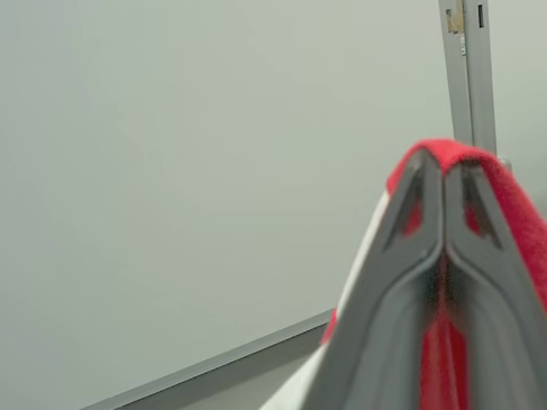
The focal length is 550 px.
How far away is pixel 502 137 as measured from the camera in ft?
2.769

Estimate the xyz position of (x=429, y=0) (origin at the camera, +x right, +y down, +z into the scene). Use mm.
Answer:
(216, -292, 736)

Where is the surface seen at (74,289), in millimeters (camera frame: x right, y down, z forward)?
(-240, 101, 788)

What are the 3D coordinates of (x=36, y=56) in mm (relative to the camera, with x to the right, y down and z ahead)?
(-255, -166, 671)

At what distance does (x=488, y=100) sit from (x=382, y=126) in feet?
0.606

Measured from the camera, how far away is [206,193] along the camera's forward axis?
77.6 cm

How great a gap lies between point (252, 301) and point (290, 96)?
30.9 centimetres

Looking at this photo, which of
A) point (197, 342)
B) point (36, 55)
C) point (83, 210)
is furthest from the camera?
point (197, 342)

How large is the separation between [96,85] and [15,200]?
6.38 inches

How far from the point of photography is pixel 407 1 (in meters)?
0.729

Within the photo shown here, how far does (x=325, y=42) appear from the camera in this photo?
0.729 metres

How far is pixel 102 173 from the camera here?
0.738m

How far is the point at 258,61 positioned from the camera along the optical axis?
72.2 cm

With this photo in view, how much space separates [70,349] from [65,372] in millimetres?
34

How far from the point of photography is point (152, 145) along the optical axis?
2.414 ft

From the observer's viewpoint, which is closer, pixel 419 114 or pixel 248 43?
pixel 248 43

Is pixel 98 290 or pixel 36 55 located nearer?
pixel 36 55

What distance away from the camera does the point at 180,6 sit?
67.8 cm

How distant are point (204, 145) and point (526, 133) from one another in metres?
0.514

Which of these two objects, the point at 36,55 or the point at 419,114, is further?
the point at 419,114

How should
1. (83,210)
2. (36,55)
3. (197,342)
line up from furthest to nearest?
(197,342) → (83,210) → (36,55)

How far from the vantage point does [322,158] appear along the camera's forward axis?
2.600 feet

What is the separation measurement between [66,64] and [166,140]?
139 mm
